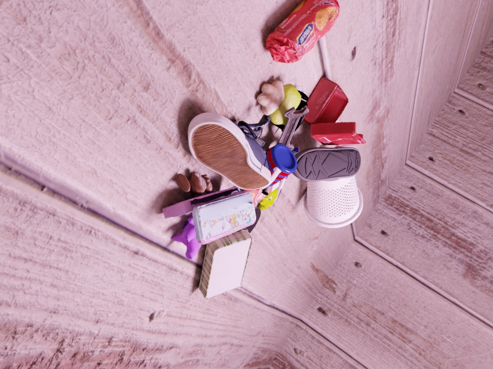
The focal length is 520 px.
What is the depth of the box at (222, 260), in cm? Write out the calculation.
Edges: (246, 229), (204, 297)
True size ≈ 20.3 cm
Apparent size = √((246 - 204)² + (297 - 229)²) = 80 px
Depth = focal length · true size / apparent size = 520 · 20.3 / 80 = 131.9 cm
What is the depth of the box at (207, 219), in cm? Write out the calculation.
Edges: (165, 217), (246, 191)
True size ≈ 17.2 cm
Apparent size = √((246 - 165)² + (217 - 191)²) = 85 px
Depth = focal length · true size / apparent size = 520 · 17.2 / 85 = 105.2 cm
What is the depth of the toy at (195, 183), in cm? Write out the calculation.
Edges: (177, 184), (211, 182)
True size ≈ 6.7 cm
Apparent size = √((211 - 177)² + (184 - 182)²) = 34 px
Depth = focal length · true size / apparent size = 520 · 6.7 / 34 = 102.5 cm
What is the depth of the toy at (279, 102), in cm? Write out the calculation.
Edges: (296, 88), (271, 121)
True size ≈ 8.9 cm
Apparent size = √((296 - 271)² + (121 - 88)²) = 41 px
Depth = focal length · true size / apparent size = 520 · 8.9 / 41 = 112.9 cm
